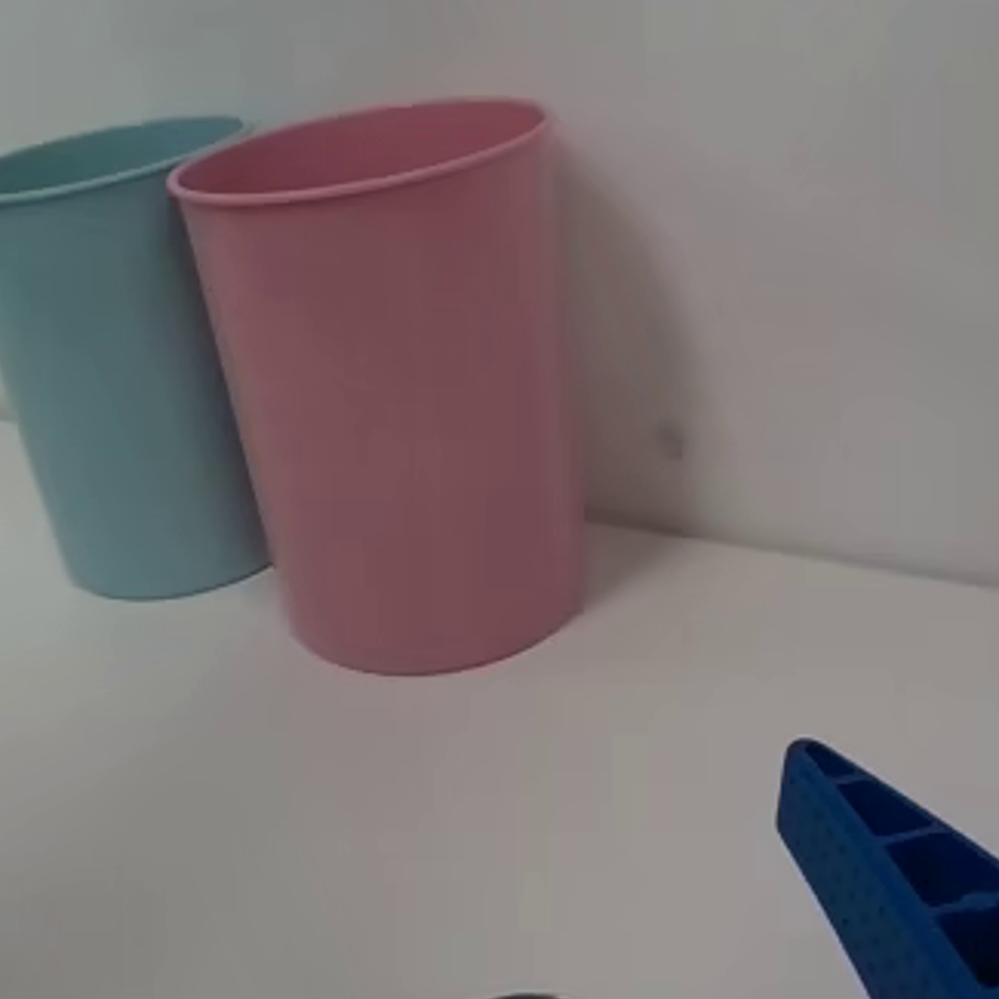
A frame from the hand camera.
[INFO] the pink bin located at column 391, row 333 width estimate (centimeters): 13.9
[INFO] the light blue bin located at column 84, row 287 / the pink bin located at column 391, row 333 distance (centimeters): 16.8
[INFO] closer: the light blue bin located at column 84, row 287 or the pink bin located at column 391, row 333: pink bin
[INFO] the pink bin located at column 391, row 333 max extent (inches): 10.4
